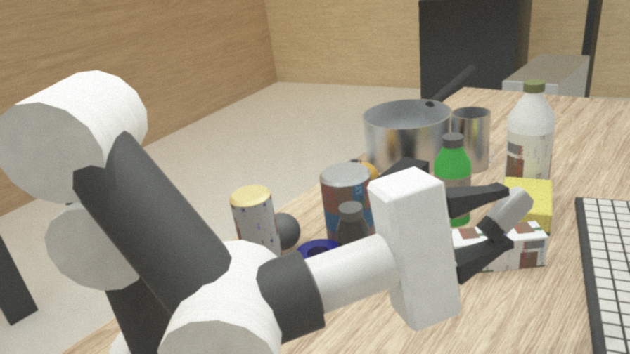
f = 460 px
1. Depth to the plug located at (505, 214), please.
16.5 in
2. is the pot located at (409, 116) behind the bottle located at (530, 134) depth-wise
(Y/N)
Y
3. The mug located at (474, 134) — depth?
31.7 in
4. Distance of the spot at (315, 164) relative to the plug located at (505, 214)?
98.1 in
